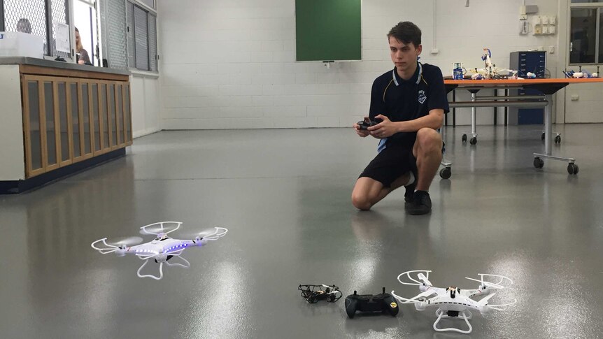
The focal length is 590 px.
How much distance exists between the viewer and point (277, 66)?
10.6m

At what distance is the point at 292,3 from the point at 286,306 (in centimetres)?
935

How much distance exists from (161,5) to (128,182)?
6975mm

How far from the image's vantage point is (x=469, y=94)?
10.6m

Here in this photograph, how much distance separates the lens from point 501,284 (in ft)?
6.31

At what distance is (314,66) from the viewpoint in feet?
34.9

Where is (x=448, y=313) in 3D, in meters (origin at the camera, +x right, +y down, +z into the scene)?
(0.42, 0.41, 1.66)

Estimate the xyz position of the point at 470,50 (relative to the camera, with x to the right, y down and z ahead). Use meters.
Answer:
(3.02, -2.13, 10.50)

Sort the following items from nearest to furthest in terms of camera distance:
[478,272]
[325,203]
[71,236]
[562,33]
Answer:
[478,272] → [71,236] → [325,203] → [562,33]

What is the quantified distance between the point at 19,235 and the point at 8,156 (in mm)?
1359

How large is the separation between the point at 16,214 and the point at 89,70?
2.26 m

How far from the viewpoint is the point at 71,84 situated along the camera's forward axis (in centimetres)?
473

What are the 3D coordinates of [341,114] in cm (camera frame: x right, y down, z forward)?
(74, -100, 1075)

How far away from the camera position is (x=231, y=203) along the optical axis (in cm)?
346

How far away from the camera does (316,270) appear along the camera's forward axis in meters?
2.11

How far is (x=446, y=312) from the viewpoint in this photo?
5.47 ft

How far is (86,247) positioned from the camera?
2523 millimetres

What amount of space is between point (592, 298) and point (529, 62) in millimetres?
9140

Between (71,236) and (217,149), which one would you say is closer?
(71,236)

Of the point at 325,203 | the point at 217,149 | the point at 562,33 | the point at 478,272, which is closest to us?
the point at 478,272

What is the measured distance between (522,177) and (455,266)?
7.90 feet

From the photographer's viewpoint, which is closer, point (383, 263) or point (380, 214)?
point (383, 263)

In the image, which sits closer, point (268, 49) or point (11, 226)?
point (11, 226)
